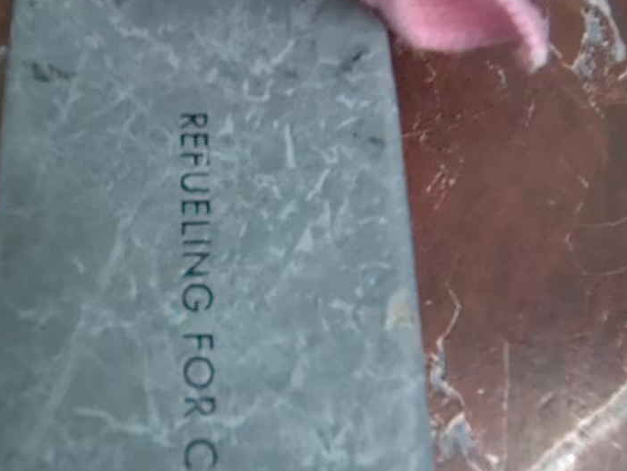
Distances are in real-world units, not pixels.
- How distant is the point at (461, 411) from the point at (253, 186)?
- 0.061m.
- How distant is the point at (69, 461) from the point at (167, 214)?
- 0.036m.
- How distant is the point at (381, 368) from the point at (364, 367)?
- 0.002m.
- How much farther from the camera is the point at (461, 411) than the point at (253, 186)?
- 0.029m.
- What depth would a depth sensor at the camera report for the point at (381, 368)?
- 0.087m.
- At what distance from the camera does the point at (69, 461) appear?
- 0.076m.
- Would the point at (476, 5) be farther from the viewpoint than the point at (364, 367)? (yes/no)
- Yes.
